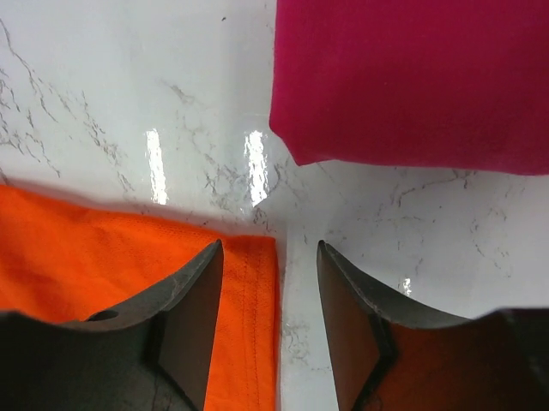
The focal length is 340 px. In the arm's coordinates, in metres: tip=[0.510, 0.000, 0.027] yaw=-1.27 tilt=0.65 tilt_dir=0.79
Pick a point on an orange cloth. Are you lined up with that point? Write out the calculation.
Orange cloth: pixel (73, 260)
Going straight down, the gripper lands at: (277, 242)
Offset right in the image ≈ -0.137 m
Offset up in the image ≈ -0.031 m
Image right, in the arm's axes = (cos(yaw), sin(yaw)) = (cos(-1.27), sin(-1.27)) = (0.296, -0.955)
Image up, in the arm's axes = (-sin(yaw), cos(yaw)) = (0.955, 0.296)
Move = offset right × image right + offset up × image up = -0.137 × (0.296, -0.955) + (-0.031) × (0.955, 0.296) = (-0.070, 0.122) m
Target = tip + move = (0.510, 0.000) + (-0.070, 0.122) = (0.440, 0.122) m
Length of the move = √((-0.070)² + 0.122²) = 0.141 m
Lined up (within 0.02 m)? 0.141 ≥ 0.02, so no
